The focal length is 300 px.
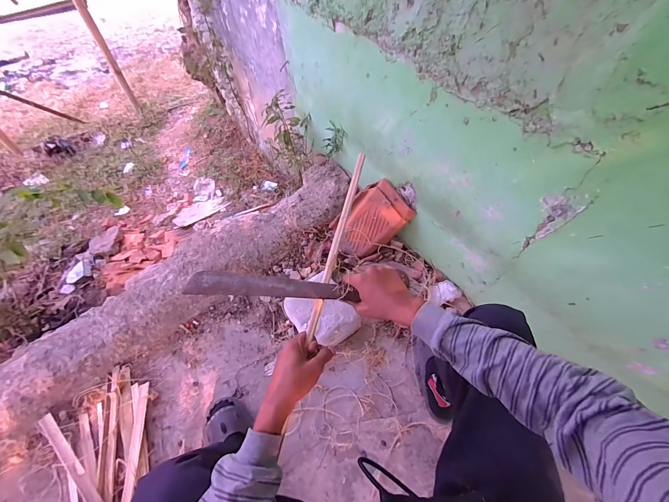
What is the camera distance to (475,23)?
0.62 meters

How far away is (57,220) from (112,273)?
0.89 m

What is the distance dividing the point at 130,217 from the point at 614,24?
2395 millimetres

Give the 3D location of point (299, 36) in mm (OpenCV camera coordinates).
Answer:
(-134, -825, 1164)

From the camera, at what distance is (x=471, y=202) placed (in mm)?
857

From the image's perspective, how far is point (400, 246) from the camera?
1212 mm

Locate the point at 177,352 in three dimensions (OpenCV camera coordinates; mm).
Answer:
(-550, 356, 1056)

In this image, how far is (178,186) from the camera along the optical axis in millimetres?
2267

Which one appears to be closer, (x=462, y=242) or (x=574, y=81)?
(x=574, y=81)

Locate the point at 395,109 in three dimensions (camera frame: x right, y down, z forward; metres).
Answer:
(0.187, -0.433, 0.924)

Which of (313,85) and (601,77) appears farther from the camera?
(313,85)

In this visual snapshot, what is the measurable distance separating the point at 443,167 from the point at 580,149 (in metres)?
0.34

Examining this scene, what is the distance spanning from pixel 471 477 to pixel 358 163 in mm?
655

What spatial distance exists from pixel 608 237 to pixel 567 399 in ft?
1.36

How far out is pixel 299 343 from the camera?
0.49 m

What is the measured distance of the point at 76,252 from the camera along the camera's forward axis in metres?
1.85

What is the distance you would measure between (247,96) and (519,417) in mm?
2187

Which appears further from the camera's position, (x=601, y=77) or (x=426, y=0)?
(x=426, y=0)

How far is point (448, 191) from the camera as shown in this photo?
0.91 metres

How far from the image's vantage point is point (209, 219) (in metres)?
1.96

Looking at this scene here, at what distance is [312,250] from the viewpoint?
1.26 meters

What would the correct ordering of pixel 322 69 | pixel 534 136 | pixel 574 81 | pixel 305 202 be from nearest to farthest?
pixel 574 81 < pixel 534 136 < pixel 322 69 < pixel 305 202

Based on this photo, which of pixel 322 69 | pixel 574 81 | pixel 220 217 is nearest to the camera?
pixel 574 81
